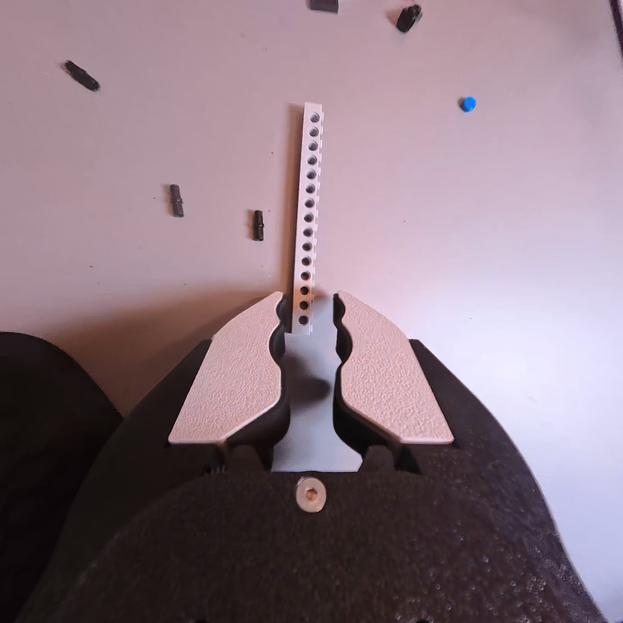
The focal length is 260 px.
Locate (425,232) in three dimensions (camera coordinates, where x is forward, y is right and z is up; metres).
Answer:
(0.161, 0.070, 0.049)

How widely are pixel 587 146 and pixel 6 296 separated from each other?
1.172ft

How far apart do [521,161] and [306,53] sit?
0.493ft

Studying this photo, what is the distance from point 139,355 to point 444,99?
235mm

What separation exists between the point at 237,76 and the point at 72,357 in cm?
17.7

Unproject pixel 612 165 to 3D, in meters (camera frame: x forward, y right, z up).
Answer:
(0.178, 0.205, 0.099)

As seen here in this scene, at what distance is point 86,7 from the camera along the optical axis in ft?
0.45

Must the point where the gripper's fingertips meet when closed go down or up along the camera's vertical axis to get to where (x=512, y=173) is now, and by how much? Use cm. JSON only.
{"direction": "up", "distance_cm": 8.1}

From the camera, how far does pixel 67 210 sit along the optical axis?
135 mm

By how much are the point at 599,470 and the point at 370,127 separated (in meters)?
0.27

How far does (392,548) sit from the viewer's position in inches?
1.69

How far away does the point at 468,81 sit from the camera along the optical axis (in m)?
0.17

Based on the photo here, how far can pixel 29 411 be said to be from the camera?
4.55 inches

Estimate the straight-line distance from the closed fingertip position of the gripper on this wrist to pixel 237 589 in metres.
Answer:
0.12

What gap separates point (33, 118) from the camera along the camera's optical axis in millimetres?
134

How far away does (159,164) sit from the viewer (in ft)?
0.47

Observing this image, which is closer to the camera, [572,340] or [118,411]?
[118,411]

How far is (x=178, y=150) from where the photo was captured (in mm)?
143

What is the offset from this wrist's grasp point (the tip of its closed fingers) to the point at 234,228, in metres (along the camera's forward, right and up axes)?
(0.002, -0.043, 0.038)

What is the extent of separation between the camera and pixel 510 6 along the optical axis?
0.560 ft

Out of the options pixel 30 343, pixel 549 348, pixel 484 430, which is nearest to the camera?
pixel 484 430

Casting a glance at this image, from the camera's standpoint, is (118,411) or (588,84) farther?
(588,84)

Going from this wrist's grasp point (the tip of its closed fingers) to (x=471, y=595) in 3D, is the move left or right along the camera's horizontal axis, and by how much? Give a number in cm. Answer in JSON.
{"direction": "right", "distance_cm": 2.4}

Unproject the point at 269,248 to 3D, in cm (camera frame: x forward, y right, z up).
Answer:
(14.8, -2.4, 3.6)

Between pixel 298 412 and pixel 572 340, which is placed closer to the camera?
pixel 298 412

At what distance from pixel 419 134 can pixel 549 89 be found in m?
0.10

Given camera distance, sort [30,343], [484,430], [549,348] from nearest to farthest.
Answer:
[484,430] < [30,343] < [549,348]
